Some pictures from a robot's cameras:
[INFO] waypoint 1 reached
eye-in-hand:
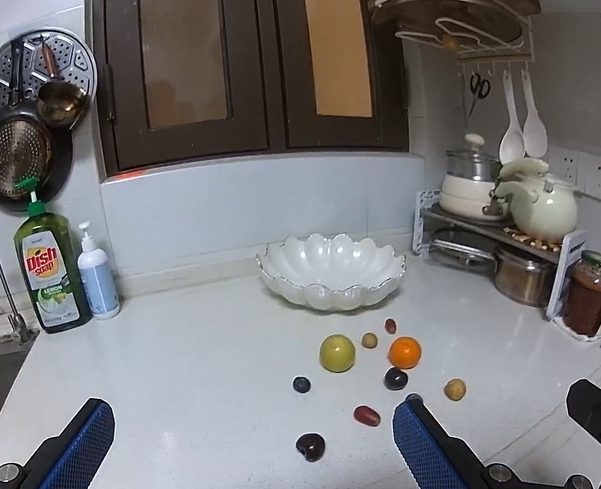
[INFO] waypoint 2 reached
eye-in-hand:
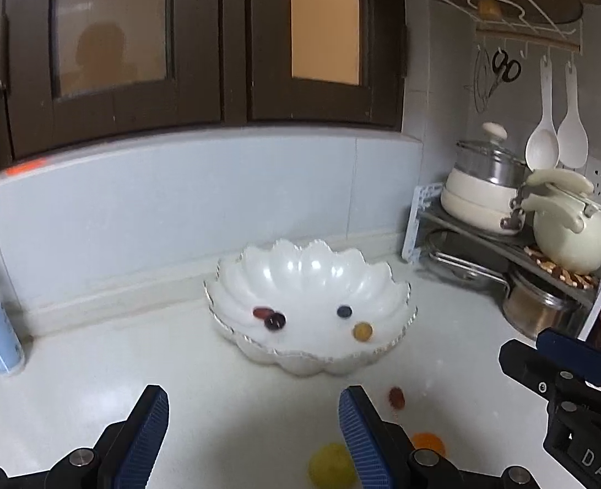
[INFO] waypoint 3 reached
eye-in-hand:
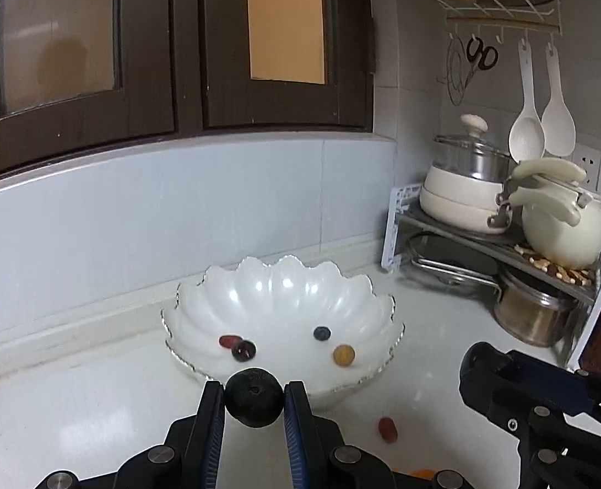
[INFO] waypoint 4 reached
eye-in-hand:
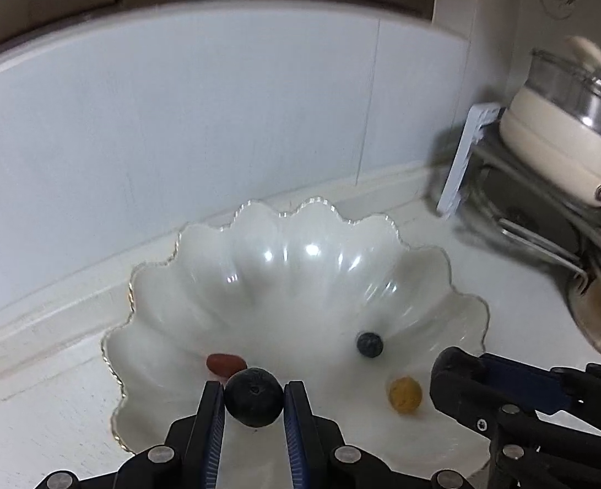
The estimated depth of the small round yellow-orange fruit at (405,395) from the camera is 23.5 centimeters.
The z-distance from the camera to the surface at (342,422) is 22.8 centimeters.
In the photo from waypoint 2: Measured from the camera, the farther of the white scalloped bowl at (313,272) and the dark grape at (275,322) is the white scalloped bowl.
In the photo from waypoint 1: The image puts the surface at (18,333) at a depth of 47.3 centimeters.
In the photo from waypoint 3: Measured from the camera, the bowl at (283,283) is 51.2 centimeters away.
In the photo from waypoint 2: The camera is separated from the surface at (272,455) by 28.6 centimeters.
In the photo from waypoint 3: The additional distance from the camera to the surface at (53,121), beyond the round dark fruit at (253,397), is 24.1 centimeters.
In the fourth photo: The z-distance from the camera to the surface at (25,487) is 14.9 centimeters.
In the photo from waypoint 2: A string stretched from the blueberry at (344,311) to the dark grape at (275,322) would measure 10.9 centimeters.
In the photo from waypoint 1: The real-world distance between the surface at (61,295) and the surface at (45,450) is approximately 57.3 centimeters.
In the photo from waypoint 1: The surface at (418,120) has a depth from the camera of 84.7 centimeters.
